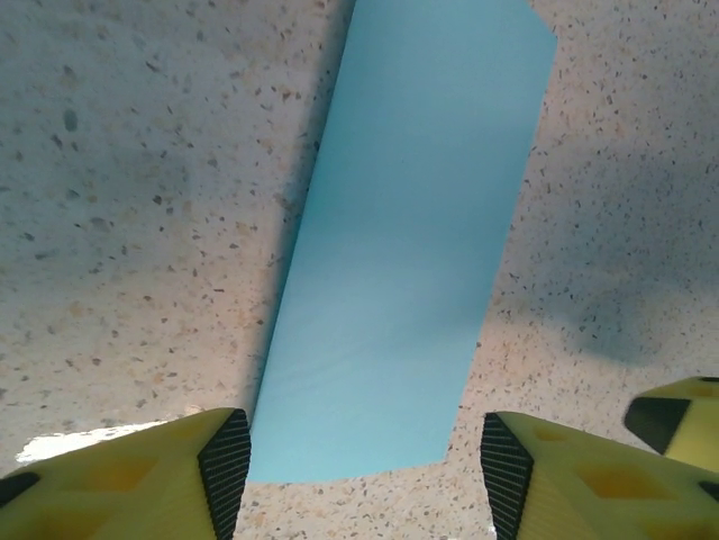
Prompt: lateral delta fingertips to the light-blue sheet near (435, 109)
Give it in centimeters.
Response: Right 2.6 centimeters.

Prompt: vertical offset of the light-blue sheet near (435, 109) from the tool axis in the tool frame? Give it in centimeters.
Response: Up 5.1 centimeters.

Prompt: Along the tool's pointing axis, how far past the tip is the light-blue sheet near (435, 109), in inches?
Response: ~4.3 inches.

